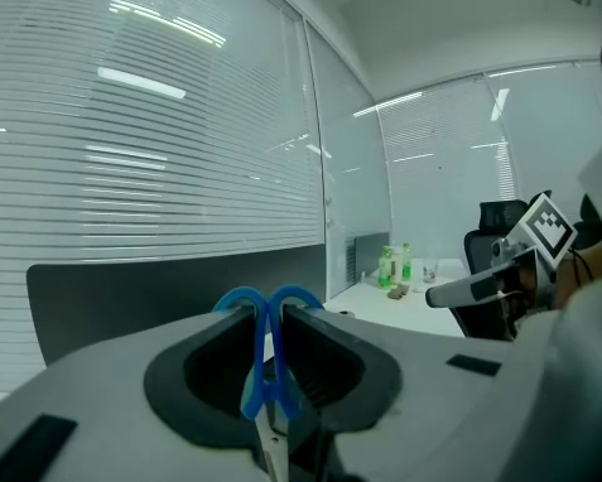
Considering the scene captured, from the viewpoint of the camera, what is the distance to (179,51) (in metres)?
0.275

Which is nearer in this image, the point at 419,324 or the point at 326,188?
the point at 419,324

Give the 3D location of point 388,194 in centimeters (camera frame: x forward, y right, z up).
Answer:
(176.4, 84.4, 42.0)

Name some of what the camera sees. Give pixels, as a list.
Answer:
- blinds (48, 211)
- blue scissors (261, 380)

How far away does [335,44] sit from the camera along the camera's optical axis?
0.993m

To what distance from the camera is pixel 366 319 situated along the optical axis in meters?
0.642

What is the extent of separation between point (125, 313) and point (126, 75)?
0.483 metres

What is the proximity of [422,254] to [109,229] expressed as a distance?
2058 mm

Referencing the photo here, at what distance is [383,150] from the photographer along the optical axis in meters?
1.743

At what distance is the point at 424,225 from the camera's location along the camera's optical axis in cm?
165.5

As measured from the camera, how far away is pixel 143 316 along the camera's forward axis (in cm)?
26.0

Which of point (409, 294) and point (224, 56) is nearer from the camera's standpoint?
point (224, 56)

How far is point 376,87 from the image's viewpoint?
1.589 metres

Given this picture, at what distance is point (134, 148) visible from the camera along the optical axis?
249 millimetres

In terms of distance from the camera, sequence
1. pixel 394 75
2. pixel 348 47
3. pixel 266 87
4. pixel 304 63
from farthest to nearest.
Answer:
pixel 394 75 → pixel 348 47 → pixel 304 63 → pixel 266 87

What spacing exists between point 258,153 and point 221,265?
33.9 centimetres

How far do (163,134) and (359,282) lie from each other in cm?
107.4

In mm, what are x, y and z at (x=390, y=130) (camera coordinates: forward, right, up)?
(1718, 961, 1088)
